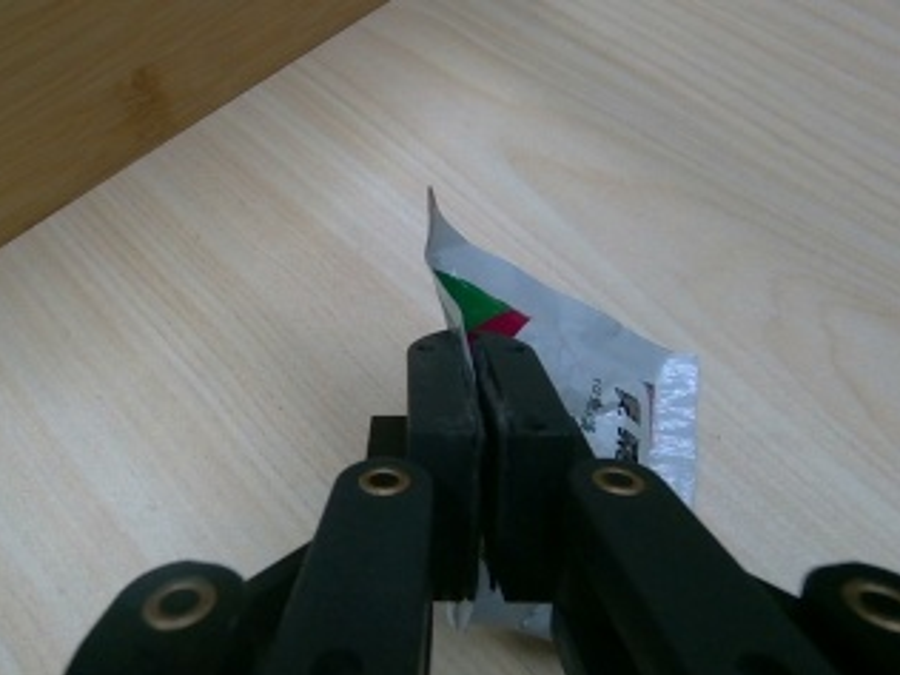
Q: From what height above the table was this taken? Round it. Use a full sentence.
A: The lens's height over the table is 13 centimetres.
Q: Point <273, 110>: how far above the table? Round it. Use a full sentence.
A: Point <273, 110> is 0 centimetres above the table.
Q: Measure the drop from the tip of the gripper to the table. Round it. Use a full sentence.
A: The fingertips are 3 centimetres off the table.
